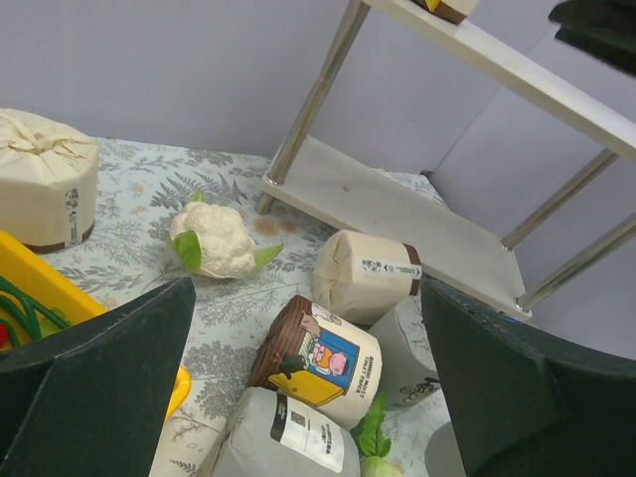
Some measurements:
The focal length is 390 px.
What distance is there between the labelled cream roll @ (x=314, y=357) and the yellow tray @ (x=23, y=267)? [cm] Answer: 28.5 cm
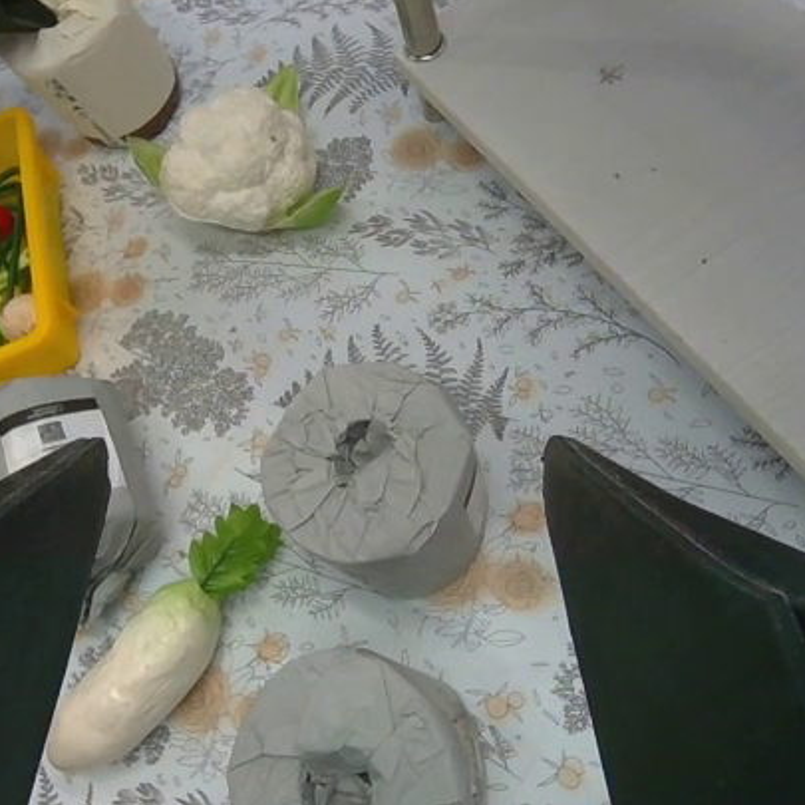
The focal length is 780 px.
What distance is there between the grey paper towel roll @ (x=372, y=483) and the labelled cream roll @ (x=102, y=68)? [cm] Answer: 43.3 cm
